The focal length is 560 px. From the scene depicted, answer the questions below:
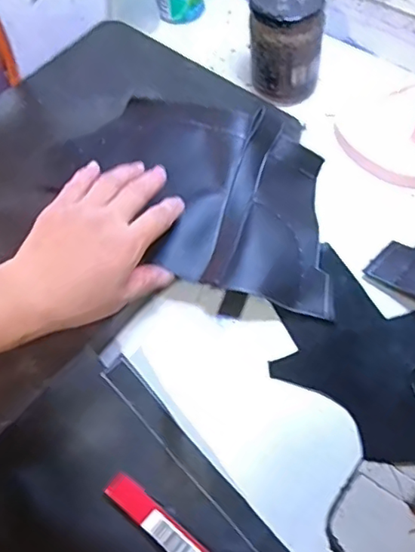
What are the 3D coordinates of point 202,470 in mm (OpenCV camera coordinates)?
(-3, 134, 388)

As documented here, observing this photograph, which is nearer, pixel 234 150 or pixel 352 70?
pixel 234 150

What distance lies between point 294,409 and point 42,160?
30.2 cm

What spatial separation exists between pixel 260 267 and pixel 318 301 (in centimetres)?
5.2

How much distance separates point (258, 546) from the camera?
0.364 meters

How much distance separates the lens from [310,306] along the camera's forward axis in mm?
427

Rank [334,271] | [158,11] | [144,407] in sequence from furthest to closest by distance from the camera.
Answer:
[158,11] > [334,271] > [144,407]

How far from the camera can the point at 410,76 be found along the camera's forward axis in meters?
0.546

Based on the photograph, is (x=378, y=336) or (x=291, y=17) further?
(x=291, y=17)

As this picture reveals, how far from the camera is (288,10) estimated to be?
0.465 meters

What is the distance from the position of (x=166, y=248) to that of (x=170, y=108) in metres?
0.131

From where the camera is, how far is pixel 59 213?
0.386 meters

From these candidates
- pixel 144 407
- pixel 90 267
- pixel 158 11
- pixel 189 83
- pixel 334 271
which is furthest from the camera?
pixel 158 11

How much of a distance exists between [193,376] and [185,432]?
0.144ft

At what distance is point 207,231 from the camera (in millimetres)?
452

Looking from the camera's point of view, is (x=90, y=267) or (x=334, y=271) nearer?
(x=90, y=267)

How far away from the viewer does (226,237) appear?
44.7 centimetres

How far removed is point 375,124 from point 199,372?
283 mm

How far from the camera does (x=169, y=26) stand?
0.616 meters

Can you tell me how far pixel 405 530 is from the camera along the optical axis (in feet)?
1.169

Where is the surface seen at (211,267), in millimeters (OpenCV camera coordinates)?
(3, -7, 436)

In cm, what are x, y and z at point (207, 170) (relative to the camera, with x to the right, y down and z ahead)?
(0.0, -8.9, 47.2)

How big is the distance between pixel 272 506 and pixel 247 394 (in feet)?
0.257
